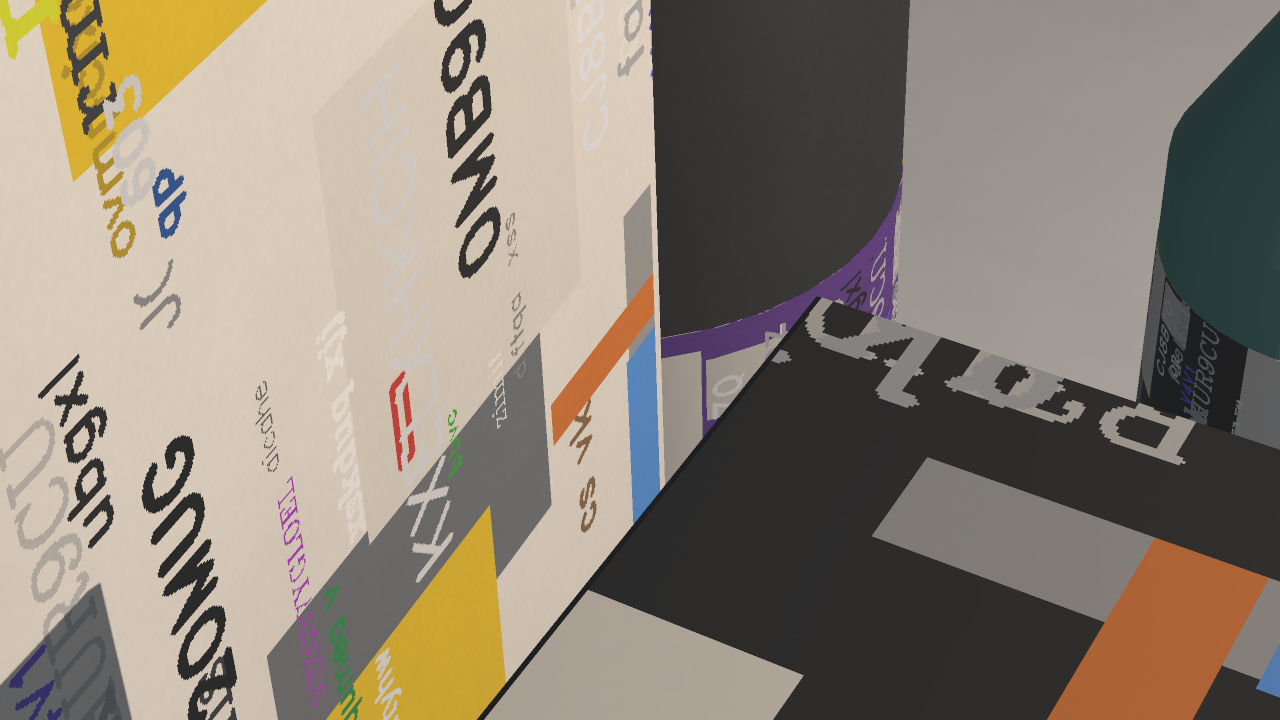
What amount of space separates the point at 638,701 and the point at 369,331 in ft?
0.261

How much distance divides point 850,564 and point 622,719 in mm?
18

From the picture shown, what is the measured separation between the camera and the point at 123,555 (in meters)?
0.199

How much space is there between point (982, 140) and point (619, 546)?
0.512 metres

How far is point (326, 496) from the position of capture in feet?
0.743

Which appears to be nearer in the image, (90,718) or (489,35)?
(90,718)

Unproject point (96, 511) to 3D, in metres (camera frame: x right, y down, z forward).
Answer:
(-0.040, 0.011, 0.193)

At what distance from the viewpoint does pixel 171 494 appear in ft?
0.664

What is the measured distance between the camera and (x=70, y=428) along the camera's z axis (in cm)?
18.7

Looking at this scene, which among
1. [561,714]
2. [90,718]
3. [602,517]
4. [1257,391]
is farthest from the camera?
[1257,391]

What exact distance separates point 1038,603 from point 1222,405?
0.300 meters

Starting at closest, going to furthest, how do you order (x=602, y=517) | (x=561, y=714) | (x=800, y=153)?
(x=561, y=714)
(x=602, y=517)
(x=800, y=153)

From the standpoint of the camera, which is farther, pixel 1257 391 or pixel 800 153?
pixel 1257 391

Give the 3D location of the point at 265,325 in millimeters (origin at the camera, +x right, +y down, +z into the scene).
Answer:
(-30, -3, 209)

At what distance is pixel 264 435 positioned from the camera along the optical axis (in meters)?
0.213

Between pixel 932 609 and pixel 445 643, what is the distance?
10.9 centimetres

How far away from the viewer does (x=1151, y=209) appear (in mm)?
639

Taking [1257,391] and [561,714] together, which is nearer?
[561,714]

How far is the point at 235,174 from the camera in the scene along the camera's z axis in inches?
7.80

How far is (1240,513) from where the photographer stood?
0.163 meters

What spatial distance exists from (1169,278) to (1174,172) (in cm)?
1.9

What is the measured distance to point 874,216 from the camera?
37.9cm

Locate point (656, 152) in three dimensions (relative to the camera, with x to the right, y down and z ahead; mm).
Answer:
(2, -27, 345)
